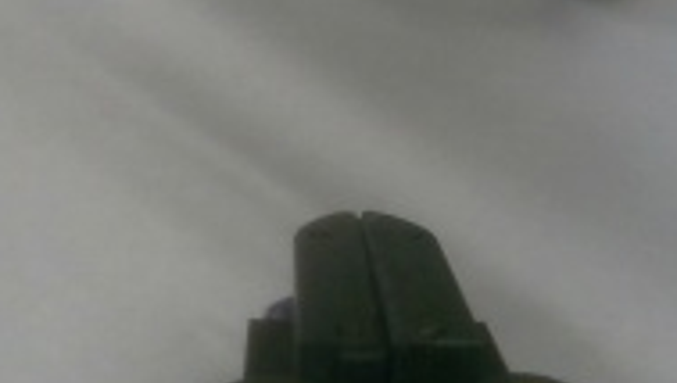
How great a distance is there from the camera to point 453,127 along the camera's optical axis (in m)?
0.176

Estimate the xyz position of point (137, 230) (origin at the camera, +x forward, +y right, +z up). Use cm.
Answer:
(15.2, -4.0, -0.8)

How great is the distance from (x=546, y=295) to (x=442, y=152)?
3.8 cm

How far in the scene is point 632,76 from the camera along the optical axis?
19.1 centimetres

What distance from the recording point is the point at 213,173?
0.161m

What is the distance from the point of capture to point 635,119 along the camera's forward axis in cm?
18.5

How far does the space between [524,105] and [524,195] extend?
0.077 feet

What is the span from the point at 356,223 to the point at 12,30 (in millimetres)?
100

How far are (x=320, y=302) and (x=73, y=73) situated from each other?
0.346ft

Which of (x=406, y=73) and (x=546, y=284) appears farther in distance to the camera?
(x=406, y=73)

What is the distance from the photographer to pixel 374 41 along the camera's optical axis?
0.184 metres

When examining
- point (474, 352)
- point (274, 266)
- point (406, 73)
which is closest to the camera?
point (474, 352)

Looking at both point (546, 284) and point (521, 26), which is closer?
point (546, 284)

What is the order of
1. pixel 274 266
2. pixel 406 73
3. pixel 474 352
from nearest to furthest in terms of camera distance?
pixel 474 352 < pixel 274 266 < pixel 406 73

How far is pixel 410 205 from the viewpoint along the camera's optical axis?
165 millimetres

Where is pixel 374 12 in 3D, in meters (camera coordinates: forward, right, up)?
(0.188, 0.008, 0.043)

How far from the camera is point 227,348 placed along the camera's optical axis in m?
0.144

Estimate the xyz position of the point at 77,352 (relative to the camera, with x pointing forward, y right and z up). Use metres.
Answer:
(0.139, -0.048, -0.030)

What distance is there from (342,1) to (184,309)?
0.085 meters

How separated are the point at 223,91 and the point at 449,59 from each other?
0.176 feet

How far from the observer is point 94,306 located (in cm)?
14.3

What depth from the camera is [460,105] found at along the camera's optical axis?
0.587 ft
